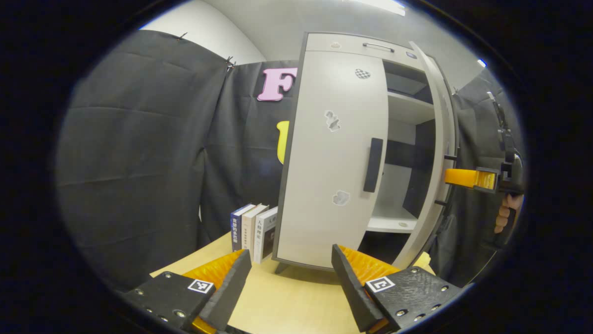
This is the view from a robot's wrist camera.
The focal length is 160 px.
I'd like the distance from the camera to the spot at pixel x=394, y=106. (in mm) Roughly 462 mm from the viewpoint.
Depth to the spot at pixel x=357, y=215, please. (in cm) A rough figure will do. 41 cm from the camera.
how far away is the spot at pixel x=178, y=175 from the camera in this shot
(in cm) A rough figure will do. Looks like 79 cm.
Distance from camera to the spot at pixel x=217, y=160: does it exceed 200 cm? no
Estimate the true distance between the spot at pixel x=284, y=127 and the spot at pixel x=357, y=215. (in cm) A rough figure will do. Close to 77 cm.
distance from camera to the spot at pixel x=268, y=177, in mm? Maybe 1002 mm.
